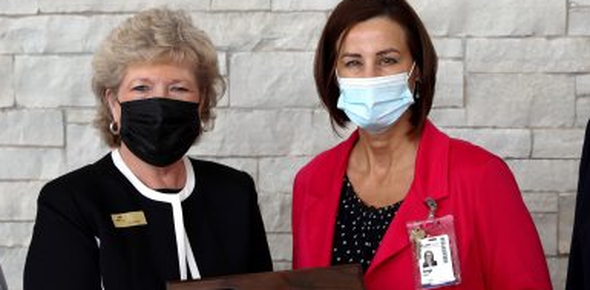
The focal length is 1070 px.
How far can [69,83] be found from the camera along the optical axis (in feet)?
11.5

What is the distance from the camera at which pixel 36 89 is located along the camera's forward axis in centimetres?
349

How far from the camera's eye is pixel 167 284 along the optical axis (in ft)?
7.07

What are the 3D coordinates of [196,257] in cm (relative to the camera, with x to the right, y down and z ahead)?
(-22, 25, 241)

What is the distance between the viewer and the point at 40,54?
349cm

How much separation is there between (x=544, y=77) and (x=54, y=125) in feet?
5.22

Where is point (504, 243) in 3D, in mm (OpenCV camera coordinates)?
(471, 220, 2382)

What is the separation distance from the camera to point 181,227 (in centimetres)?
240

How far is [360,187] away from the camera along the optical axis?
100 inches

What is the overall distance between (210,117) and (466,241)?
0.68m

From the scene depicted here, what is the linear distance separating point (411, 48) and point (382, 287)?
564mm

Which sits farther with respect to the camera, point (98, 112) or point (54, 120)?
point (54, 120)

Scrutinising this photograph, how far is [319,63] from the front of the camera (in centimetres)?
258

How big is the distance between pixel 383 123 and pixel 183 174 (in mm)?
486

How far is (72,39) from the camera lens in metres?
3.48

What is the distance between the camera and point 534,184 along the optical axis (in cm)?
342

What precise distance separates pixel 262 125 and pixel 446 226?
4.01 ft

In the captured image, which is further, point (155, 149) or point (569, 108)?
point (569, 108)

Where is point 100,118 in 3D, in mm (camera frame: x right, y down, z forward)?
(-458, -61, 2520)

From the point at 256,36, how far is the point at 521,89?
87cm

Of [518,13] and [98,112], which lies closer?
[98,112]
